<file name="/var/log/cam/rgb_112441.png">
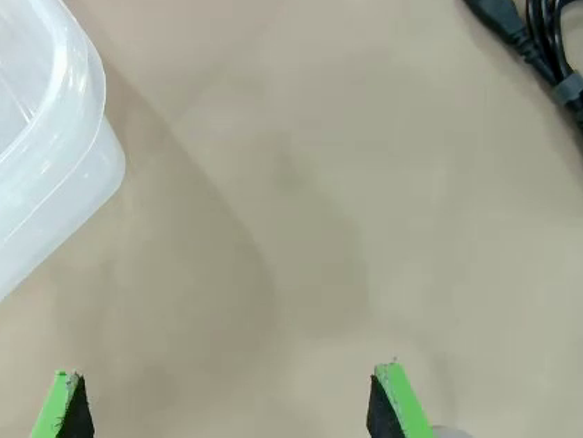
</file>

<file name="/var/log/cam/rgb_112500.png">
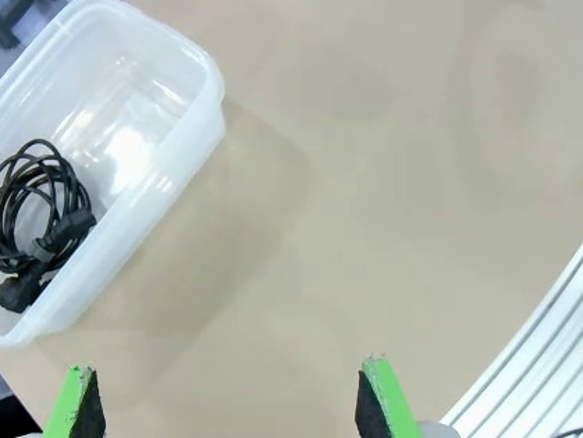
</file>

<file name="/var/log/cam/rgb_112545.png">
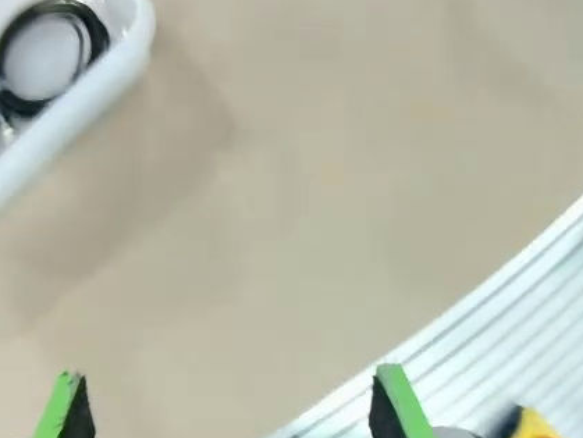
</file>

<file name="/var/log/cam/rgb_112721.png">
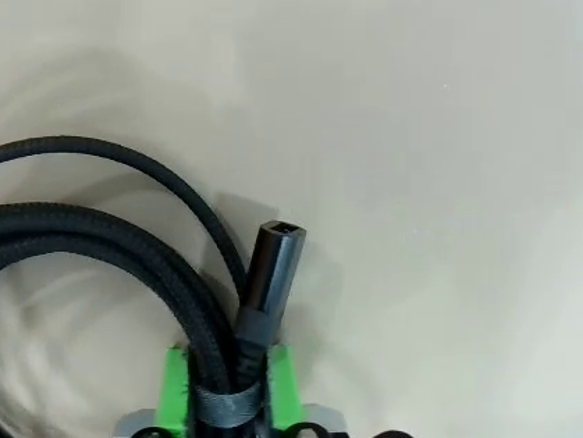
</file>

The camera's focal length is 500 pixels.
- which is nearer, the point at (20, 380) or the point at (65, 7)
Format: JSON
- {"result": "point at (65, 7)"}
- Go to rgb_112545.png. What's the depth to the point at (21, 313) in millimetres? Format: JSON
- {"result_mm": 440}
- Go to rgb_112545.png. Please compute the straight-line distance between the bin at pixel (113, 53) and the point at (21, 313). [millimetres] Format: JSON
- {"result_mm": 275}
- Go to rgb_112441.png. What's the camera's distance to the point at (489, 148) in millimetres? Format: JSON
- {"result_mm": 256}
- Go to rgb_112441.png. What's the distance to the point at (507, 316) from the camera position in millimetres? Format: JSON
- {"result_mm": 242}
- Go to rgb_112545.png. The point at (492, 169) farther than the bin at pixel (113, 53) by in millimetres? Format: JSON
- {"result_mm": 144}
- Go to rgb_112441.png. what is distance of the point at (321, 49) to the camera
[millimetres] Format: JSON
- {"result_mm": 264}
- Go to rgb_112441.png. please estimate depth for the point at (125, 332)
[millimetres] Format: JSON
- {"result_mm": 238}
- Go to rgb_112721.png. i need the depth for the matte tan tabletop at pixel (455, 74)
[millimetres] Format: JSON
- {"result_mm": 143}
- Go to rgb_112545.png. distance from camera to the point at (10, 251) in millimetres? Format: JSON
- {"result_mm": 439}
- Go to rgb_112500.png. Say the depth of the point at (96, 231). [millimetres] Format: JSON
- {"result_mm": 396}
